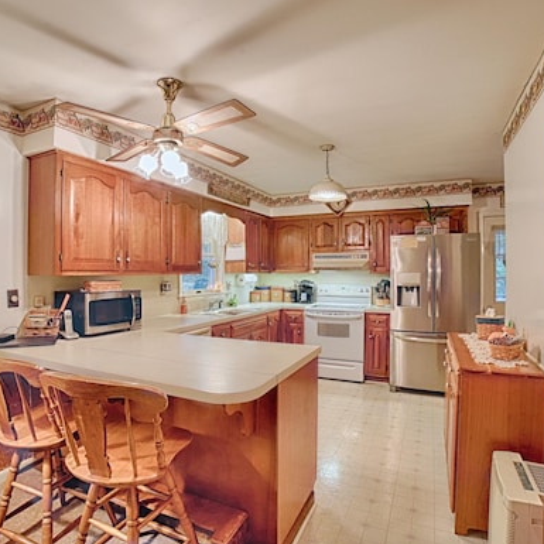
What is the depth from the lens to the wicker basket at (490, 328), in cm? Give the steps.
Edge pixels: (475, 326), (504, 326)
Actual span across the view ≈ 19.6 cm
Span in pixels = 504 − 475 = 29 px
Focal length ≈ 360 px
Distance = focal length × actual span ÷ span in pixels = 360 × 19.6 ÷ 29 = 243.3 cm
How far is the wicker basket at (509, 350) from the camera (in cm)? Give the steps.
Edge pixels: (490, 351), (524, 351)
Actual span across the view ≈ 18.0 cm
Span in pixels = 524 − 490 = 34 px
Distance = focal length × actual span ÷ span in pixels = 360 × 18.0 ÷ 34 = 190.6 cm
